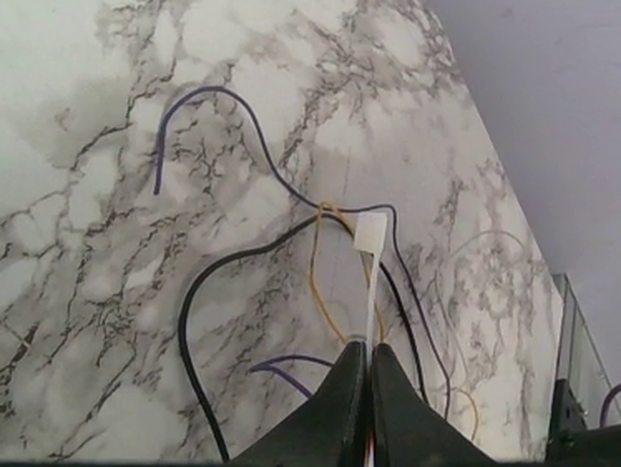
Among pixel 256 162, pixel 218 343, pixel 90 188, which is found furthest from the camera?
pixel 256 162

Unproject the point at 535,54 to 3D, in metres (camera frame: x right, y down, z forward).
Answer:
(0.250, -0.199, 0.713)

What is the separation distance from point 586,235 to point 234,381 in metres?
0.64

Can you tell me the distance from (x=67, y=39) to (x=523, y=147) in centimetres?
62.0

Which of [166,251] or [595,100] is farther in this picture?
[595,100]

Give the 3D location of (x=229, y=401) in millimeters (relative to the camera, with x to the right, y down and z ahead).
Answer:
(-29, 61, 237)

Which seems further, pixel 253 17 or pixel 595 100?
pixel 595 100

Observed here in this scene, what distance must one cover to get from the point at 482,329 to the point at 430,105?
0.20 meters

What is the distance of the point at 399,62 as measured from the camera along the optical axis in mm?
516

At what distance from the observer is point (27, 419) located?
175 mm

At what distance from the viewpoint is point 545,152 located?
747 millimetres

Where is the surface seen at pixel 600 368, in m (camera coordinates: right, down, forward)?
(0.375, 0.174, 0.799)

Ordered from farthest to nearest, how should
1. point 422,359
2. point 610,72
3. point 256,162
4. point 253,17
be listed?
point 610,72
point 422,359
point 253,17
point 256,162

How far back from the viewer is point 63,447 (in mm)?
180

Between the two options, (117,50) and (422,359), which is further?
(422,359)

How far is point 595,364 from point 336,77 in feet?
1.89

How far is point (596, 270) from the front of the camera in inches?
30.58

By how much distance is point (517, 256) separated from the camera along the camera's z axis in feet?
2.04

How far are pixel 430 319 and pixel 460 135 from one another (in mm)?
245

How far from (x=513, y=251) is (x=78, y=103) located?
1.576 ft

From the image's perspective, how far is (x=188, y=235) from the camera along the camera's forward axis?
0.819 feet

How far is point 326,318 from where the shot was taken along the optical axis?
12.08 inches

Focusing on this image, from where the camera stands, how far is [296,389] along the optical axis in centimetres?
27.1
